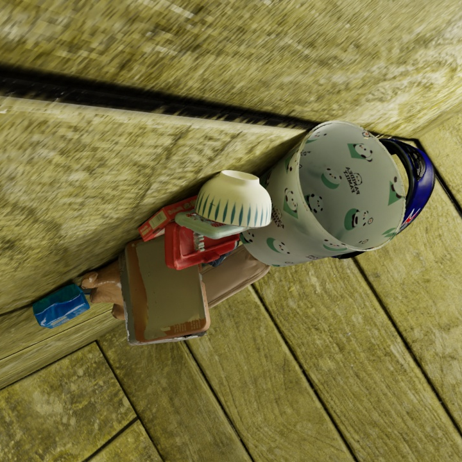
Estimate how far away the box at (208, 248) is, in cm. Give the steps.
Opposite edges: (166, 228), (247, 228)
Physical span: about 13.0 cm
Apparent span = 247 - 166 = 81 px
Focal length: about 590 px
Depth = focal length * physical span / apparent span = 590 * 13.0 / 81 = 94.7 cm
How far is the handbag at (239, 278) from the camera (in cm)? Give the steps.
Opposite edges: (208, 304), (270, 266)
Physical span: about 18.0 cm
Apparent span = sqrt((270 - 208)^2 + (304 - 266)^2) = 73 px
Depth = focal length * physical span / apparent span = 590 * 18.0 / 73 = 145.5 cm
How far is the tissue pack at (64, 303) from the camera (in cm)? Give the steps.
Opposite edges: (35, 319), (85, 293)
Physical span: about 10.4 cm
Apparent span = sqrt((85 - 35)^2 + (319 - 293)^2) = 56 px
Depth = focal length * physical span / apparent span = 590 * 10.4 / 56 = 109.6 cm
